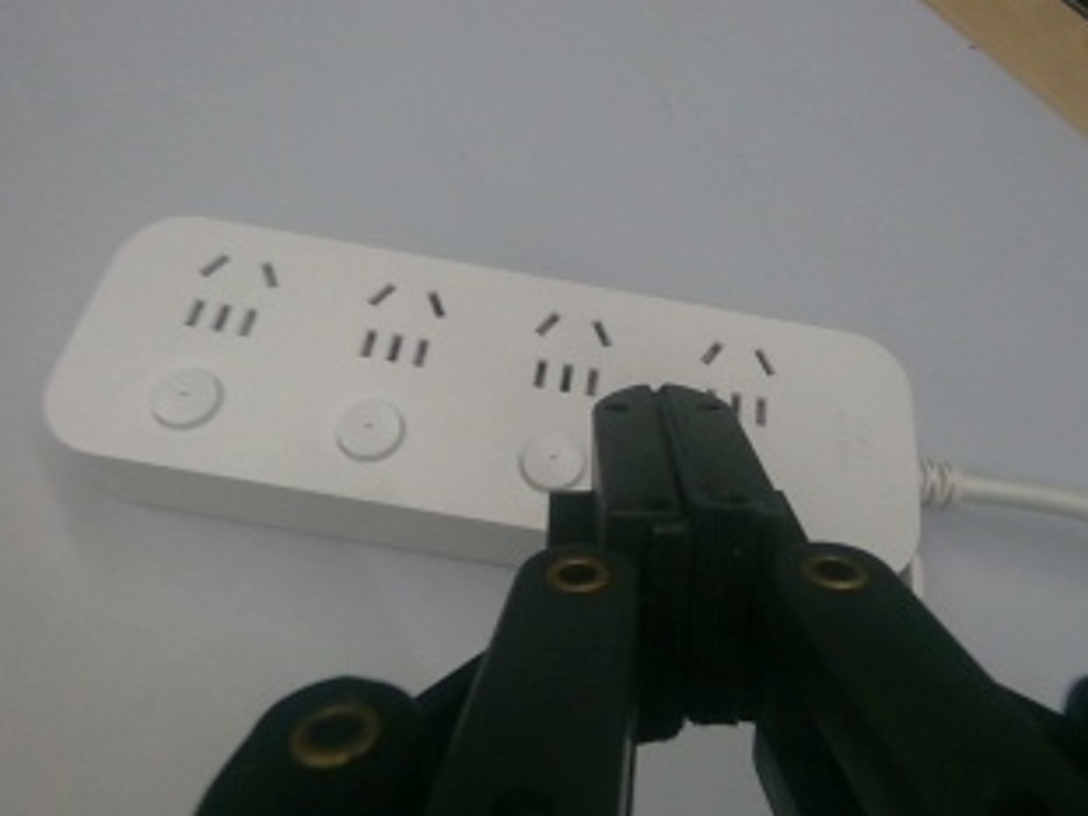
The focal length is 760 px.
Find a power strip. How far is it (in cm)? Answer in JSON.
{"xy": [334, 390], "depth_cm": 17.7}
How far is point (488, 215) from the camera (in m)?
0.245
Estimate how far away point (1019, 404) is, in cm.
23.5
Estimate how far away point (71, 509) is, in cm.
18.9
